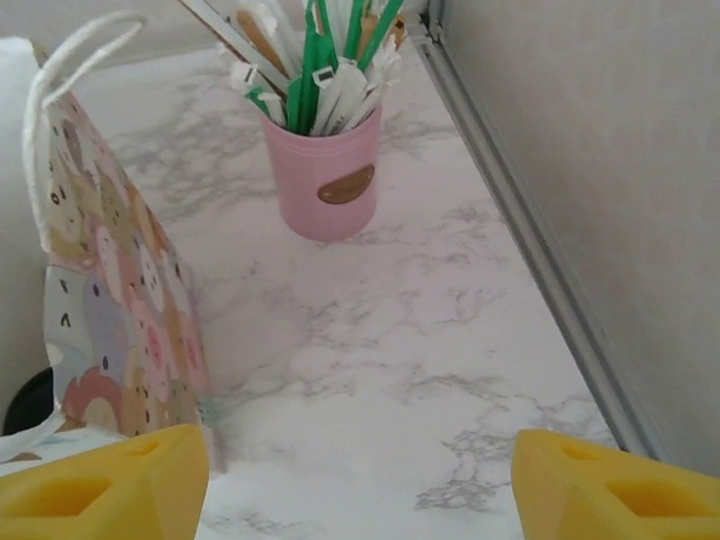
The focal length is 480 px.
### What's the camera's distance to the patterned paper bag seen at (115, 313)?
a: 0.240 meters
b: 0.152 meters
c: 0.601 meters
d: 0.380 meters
a

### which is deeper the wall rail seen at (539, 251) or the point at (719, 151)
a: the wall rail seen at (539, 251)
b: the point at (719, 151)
a

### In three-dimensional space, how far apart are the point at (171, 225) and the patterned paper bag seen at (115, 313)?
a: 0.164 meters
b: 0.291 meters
b

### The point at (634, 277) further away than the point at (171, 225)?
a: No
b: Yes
a

